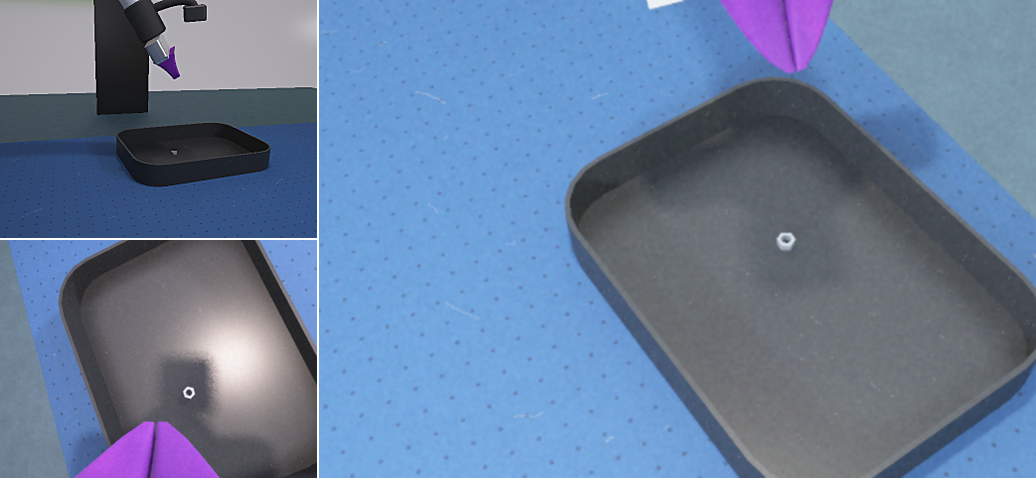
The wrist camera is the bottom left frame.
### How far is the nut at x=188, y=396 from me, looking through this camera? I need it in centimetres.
About 23.4 centimetres.

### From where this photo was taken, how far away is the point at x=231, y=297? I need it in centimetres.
The camera is 23.3 centimetres from the point at x=231, y=297.

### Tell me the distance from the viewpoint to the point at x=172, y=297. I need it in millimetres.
It's roughly 246 millimetres from the lens.

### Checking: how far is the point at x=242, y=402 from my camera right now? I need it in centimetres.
22.8 centimetres.

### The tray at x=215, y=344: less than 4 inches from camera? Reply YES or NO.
NO.

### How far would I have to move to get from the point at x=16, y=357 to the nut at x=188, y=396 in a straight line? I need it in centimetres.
Best guess: 109.4 centimetres.

